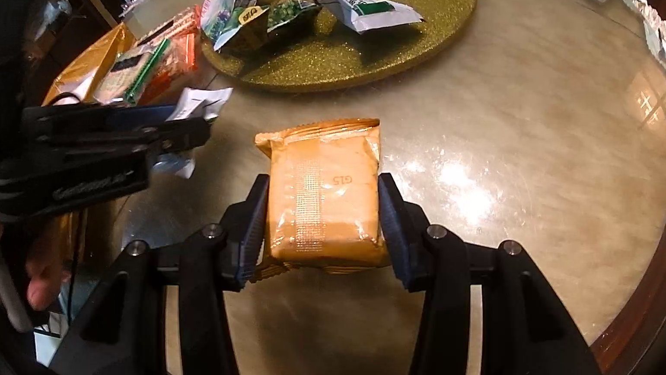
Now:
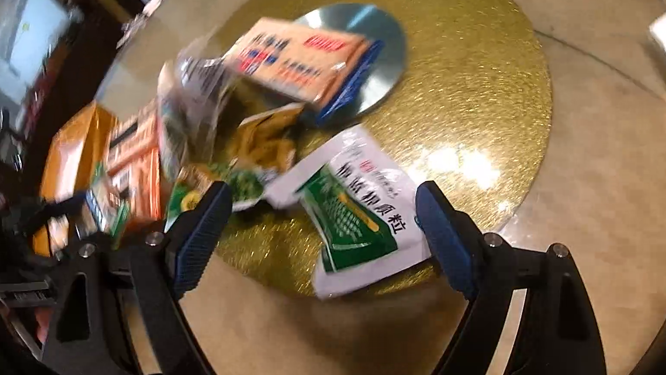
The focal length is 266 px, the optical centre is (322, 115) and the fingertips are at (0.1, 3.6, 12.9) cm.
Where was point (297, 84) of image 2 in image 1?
out of view
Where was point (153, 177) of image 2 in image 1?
[189, 47]
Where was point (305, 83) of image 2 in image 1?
out of view
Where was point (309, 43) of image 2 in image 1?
out of view
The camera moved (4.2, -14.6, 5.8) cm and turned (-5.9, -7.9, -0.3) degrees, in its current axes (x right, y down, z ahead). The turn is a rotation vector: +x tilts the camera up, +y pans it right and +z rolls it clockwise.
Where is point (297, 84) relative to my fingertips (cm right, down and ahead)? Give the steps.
Same point in image 1: out of view, so can't triangulate
Depth by eye ≈ 16.0 cm
Right of the camera = (x - centre x) * depth / focal length = (297 - 322) * 16.0 / 266 = -1.5 cm
Down from the camera = (y - centre y) * depth / focal length = (84 - 115) * 16.0 / 266 = -1.9 cm
From the fingertips = (right, down, depth) - fingertips = (-1.5, -1.9, 16.0) - (0.1, 3.6, 12.9) = (-1.6, -5.5, 3.1) cm
Between the fingers? no
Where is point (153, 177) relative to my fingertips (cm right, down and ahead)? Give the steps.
Same point in image 1: (189, 47)
Lens distortion: too large to triangulate
Depth by eye ≈ 18.5 cm
Right of the camera ≈ -14.1 cm
Down from the camera ≈ 5.2 cm
From the fingertips = (right, down, depth) - fingertips = (-14.1, 5.2, 18.5) - (0.1, 3.6, 12.9) = (-14.2, 1.6, 5.6) cm
Between the fingers? no
